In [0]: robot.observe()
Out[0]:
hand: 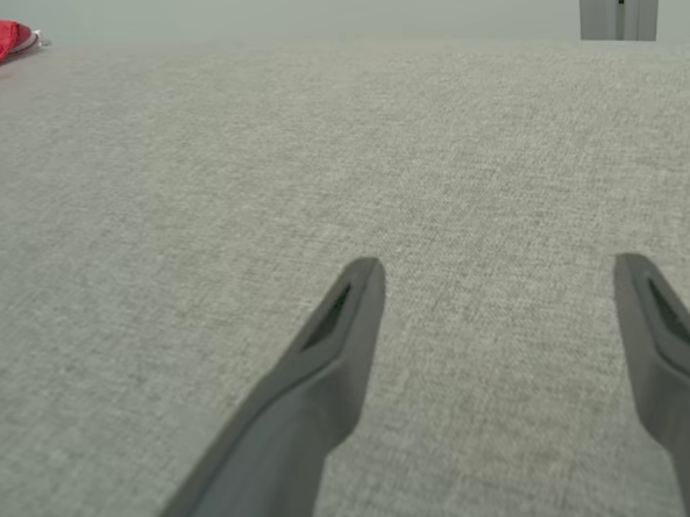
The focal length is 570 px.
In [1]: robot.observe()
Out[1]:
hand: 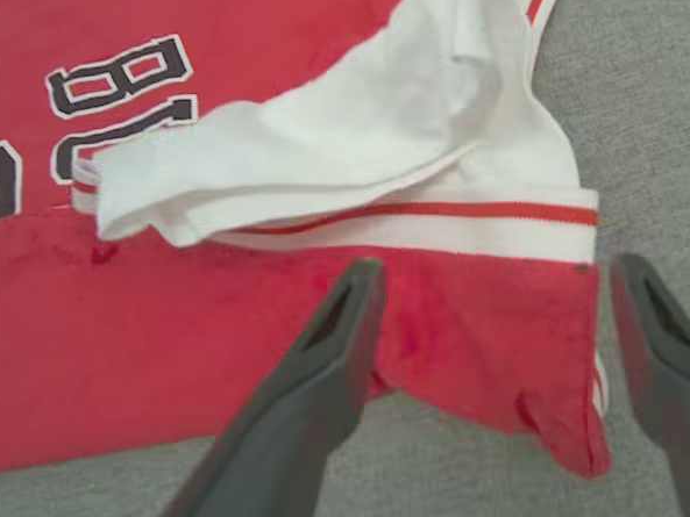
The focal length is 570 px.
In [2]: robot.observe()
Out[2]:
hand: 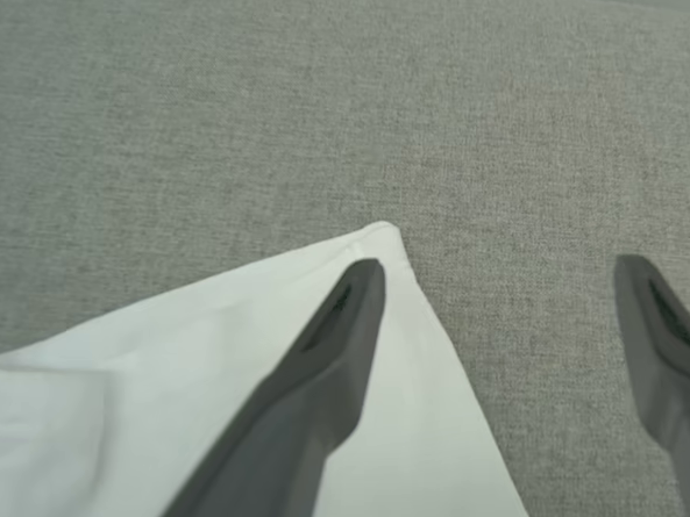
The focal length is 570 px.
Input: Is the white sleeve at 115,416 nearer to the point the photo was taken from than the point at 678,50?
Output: yep
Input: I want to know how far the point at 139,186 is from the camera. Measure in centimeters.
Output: about 20.8 centimetres
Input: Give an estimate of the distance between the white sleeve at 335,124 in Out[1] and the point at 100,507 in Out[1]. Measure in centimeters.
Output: about 13.5 centimetres
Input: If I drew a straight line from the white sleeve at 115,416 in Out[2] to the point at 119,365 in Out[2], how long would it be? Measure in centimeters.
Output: about 1.4 centimetres
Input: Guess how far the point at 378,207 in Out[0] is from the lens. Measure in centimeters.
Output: about 17.0 centimetres
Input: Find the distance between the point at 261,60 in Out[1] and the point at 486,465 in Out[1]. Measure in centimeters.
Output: about 15.9 centimetres
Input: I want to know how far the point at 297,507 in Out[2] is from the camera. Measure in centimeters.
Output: about 7.3 centimetres
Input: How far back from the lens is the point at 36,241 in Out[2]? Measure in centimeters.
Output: about 20.2 centimetres
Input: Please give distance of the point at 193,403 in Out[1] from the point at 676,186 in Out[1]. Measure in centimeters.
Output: about 15.8 centimetres
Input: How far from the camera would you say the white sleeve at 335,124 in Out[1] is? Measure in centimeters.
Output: about 15.0 centimetres
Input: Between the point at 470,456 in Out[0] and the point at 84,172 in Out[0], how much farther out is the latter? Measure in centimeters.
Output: about 13.6 centimetres
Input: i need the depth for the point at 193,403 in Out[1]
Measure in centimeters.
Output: about 18.6 centimetres
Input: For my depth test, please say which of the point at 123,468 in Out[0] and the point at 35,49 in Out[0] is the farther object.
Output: the point at 35,49 in Out[0]
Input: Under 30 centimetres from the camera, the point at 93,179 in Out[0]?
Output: yep
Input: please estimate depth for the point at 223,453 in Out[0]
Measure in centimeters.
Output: about 7.4 centimetres
